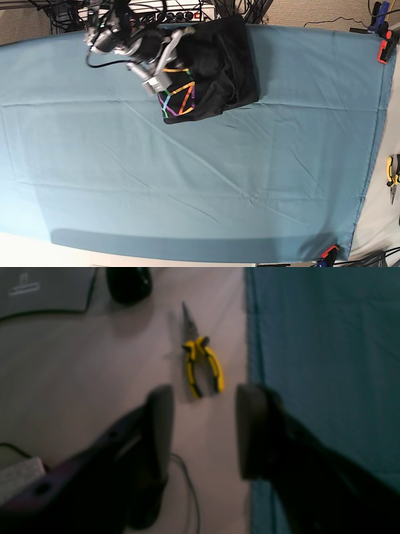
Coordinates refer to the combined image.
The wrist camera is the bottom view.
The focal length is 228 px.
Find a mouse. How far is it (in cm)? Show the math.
Location: (128, 282)
Endpoints: (108, 285), (152, 285)
Span in the image = 152 - 108 = 44 px
Actual span ~ 7.4 cm
Depth = focal length * actual span / span in the image = 228 * 7.4 / 44 = 38.3 cm
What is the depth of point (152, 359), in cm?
38.6
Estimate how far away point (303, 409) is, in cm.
33.6
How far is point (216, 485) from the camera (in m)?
0.34
